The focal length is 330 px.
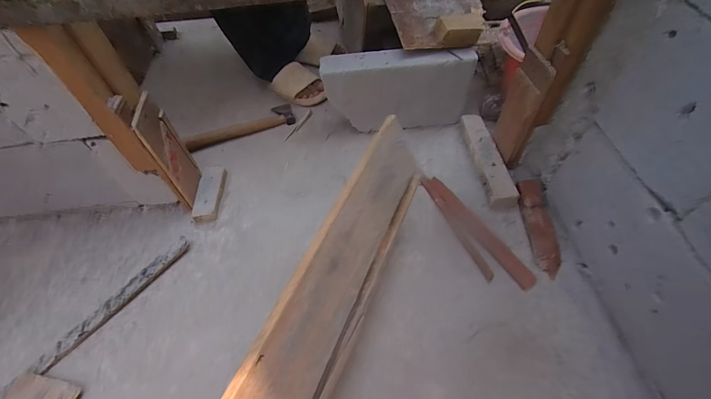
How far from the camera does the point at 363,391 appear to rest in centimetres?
56.2

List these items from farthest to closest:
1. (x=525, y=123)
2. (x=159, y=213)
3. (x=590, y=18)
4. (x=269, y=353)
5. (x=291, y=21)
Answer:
(x=291, y=21) > (x=159, y=213) > (x=525, y=123) > (x=590, y=18) > (x=269, y=353)

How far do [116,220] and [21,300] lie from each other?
0.229 metres

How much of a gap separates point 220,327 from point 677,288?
0.743 metres

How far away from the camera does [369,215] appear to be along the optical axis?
54.4 centimetres

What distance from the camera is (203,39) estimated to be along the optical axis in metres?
1.335

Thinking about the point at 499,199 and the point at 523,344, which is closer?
the point at 523,344

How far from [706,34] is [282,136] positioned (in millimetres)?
826

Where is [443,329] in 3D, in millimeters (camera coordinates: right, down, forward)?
(164, 243, 625)

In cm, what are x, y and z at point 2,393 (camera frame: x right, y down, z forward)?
(-60.5, 33.2, 56.8)

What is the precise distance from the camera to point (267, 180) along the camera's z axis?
858mm

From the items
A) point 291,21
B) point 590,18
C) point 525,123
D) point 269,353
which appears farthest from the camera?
point 291,21

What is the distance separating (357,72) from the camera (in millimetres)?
792

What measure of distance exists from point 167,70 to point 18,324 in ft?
2.901

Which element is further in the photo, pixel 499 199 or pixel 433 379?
pixel 499 199

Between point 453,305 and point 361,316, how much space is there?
22.1 centimetres

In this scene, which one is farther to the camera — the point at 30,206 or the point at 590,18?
the point at 30,206

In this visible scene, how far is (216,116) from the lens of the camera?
1.048 m

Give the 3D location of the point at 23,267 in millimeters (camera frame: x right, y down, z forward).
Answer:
(-739, 151, 738)

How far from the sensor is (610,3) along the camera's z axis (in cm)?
52.8

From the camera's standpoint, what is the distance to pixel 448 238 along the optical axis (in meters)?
0.741

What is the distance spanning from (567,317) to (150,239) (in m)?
0.888

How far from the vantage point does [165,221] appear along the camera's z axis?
790 mm
